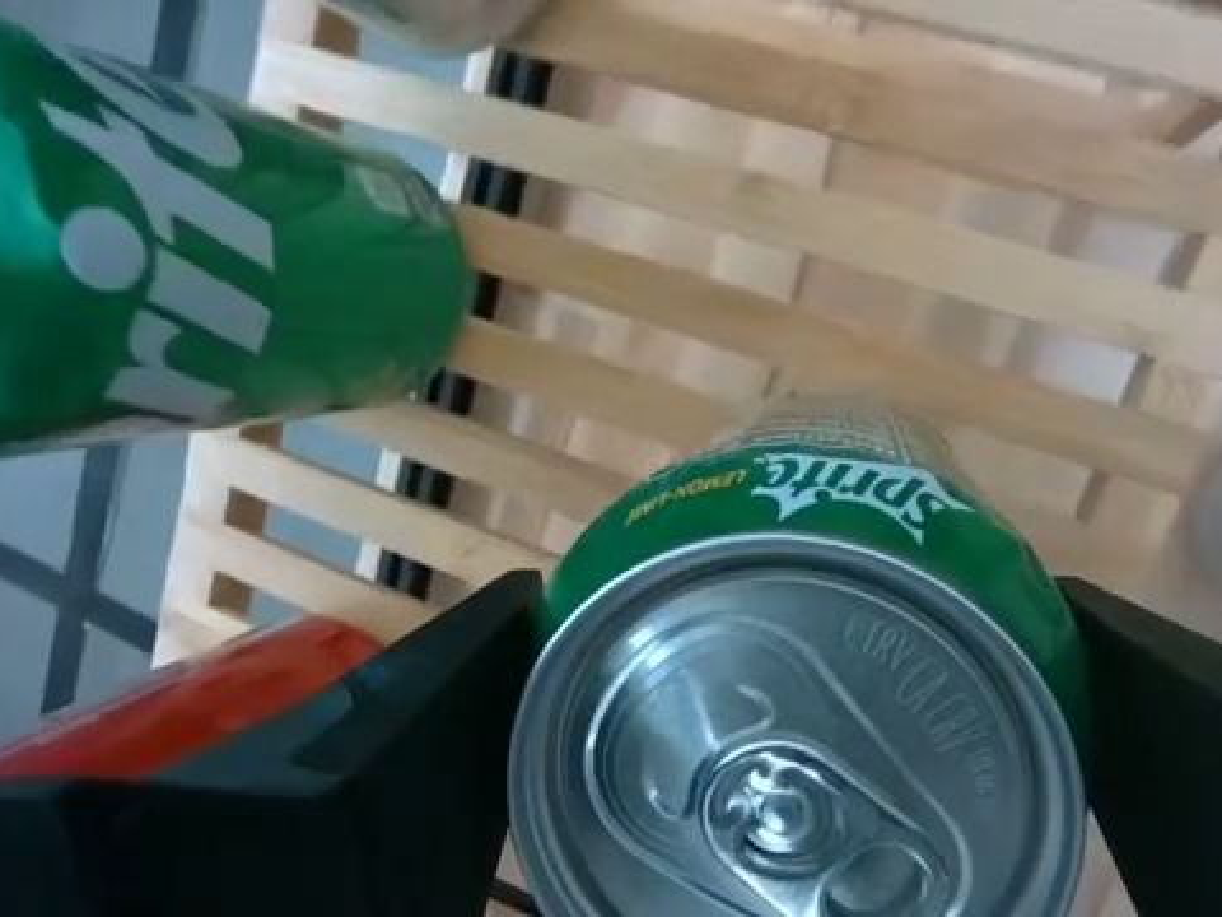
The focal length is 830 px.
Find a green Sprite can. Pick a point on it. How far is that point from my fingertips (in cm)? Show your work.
Where the fingertips would meet: pixel (793, 610), depth ≈ 11.0 cm
Green Sprite can: pixel (803, 739), depth ≈ 7.6 cm
Ahead = object depth - fingertip depth = 7.6 - 11.0 = -3.4 cm
Right of the fingertips ≈ -0.2 cm
Down from the fingertips ≈ 0.6 cm
Total distance = sqrt(ahead^2 + right^2 + down^2) = sqrt((-3.4)^2 + (-0.2)^2 + 0.6^2) = 3.5 cm
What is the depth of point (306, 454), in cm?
23.7
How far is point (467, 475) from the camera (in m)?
0.218
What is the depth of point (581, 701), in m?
0.080
